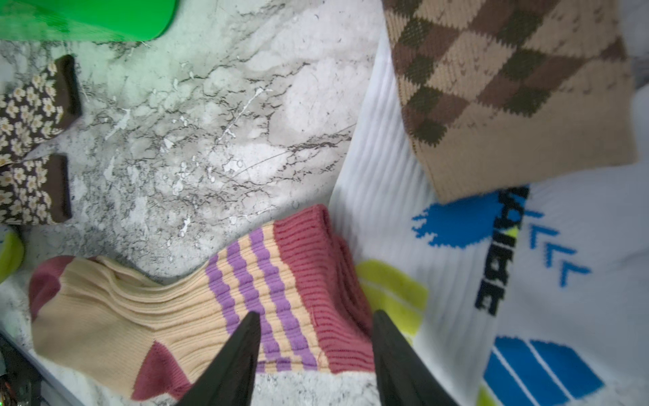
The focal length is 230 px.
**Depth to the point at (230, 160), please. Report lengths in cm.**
Roughly 17.8 centimeters from the viewpoint.

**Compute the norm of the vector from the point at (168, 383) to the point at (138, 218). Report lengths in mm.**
roughly 141 millimeters

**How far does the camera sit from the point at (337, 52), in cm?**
Maybe 14.3 centimeters.

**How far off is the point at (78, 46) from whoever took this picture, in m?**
The depth is 0.247 meters.

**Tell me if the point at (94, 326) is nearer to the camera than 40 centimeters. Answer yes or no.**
Yes.

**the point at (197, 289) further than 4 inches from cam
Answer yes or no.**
Yes.

